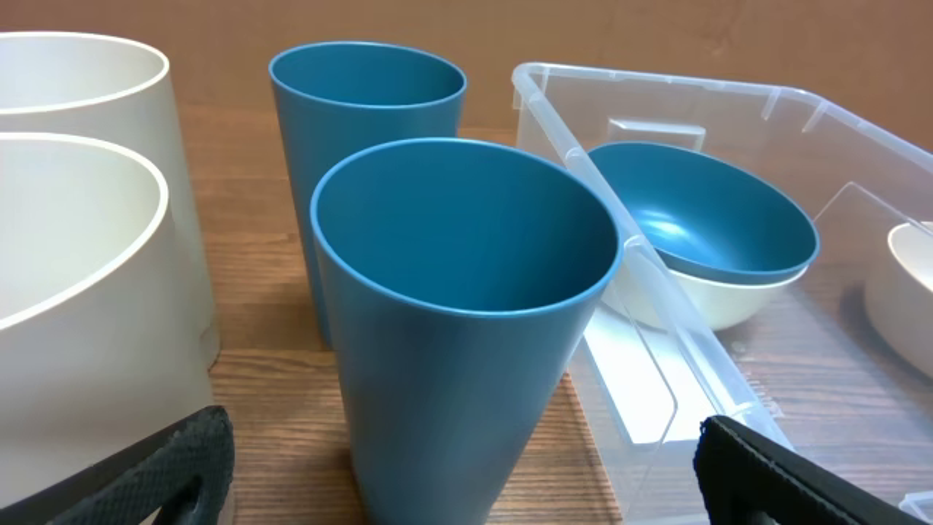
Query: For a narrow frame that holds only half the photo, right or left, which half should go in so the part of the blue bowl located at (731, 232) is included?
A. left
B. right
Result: B
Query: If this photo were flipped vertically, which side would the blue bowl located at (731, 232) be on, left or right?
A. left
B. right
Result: B
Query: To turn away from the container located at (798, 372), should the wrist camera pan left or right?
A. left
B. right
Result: A
